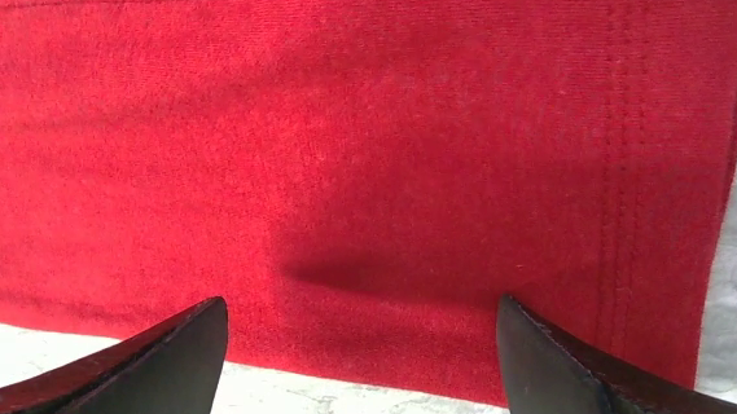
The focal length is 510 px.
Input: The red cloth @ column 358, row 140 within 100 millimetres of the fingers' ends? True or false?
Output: True.
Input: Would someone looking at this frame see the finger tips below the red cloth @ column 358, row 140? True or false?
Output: True.
